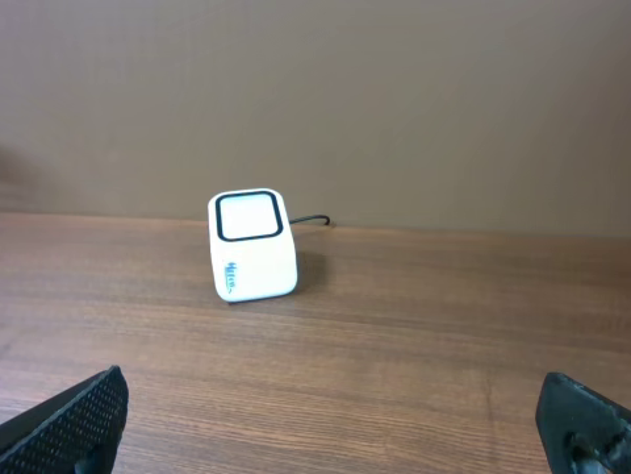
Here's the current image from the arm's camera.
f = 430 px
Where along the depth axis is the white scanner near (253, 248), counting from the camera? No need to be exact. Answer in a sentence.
The white scanner near (253, 248) appears at a camera distance of 46cm.

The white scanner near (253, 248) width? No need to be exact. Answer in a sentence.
The white scanner near (253, 248) measures 9cm across.

